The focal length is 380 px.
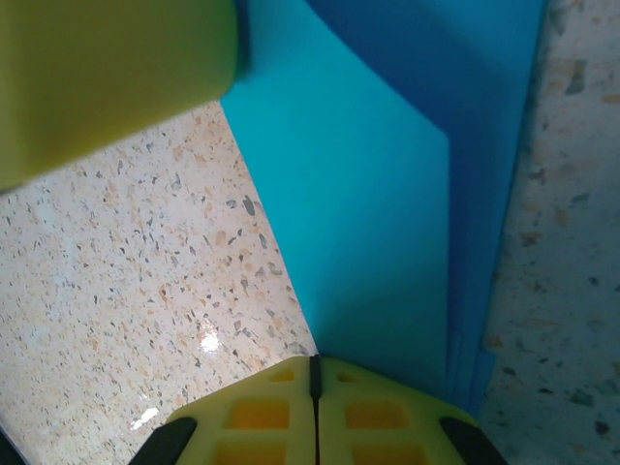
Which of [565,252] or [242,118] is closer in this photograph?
[565,252]

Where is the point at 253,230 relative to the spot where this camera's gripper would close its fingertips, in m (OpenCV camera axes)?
(-0.016, -0.036, 0.003)

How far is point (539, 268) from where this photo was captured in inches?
2.49

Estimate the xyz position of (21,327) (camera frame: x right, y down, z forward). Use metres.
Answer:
(-0.160, 0.051, 0.207)

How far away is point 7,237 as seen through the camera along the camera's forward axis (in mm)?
187

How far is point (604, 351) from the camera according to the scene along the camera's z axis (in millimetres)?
61

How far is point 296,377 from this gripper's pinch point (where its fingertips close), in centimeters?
1.6

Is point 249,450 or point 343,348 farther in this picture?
point 343,348

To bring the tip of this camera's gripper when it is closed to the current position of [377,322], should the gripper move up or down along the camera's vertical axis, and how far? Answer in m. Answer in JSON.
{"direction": "up", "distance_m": 0.017}

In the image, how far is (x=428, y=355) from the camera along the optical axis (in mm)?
74

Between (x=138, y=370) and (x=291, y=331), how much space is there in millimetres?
84

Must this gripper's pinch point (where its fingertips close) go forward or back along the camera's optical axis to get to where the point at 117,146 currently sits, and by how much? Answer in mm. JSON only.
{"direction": "forward", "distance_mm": 26}

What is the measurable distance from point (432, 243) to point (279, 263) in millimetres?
40

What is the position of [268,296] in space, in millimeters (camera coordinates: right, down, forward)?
(-11, 16, 99)

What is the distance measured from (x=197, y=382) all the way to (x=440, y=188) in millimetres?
104

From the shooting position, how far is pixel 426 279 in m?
0.071

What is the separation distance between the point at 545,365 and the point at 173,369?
114 mm

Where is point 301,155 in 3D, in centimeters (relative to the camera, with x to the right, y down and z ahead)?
(-0.2, -1.7, 7.8)

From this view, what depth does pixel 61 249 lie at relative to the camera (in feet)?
0.517

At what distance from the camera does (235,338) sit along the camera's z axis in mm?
110

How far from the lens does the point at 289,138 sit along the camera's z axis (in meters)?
0.079

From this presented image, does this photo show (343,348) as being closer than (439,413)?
No

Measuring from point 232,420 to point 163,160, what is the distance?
0.074 meters

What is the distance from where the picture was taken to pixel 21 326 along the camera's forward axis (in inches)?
8.14

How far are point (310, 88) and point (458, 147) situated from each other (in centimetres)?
3.0
